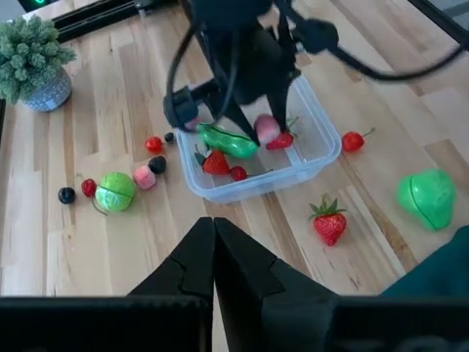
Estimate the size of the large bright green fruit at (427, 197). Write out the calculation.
Physical size ≈ 5.3 cm
Edges: (413, 215), (447, 174)
Apparent size = sqrt((447 - 413)^2 + (215 - 174)^2) = 53 px
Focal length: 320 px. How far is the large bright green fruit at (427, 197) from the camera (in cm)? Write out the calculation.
Distance = focal length * physical size / apparent size = 320 * 5.3 / 53 = 32.0 cm
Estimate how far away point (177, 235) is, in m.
0.388
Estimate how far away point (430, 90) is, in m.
0.405
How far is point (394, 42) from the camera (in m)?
0.463
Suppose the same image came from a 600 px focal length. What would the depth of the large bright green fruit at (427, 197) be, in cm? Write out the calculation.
Distance = focal length * physical size / apparent size = 600 * 5.3 / 53 = 60.0 cm
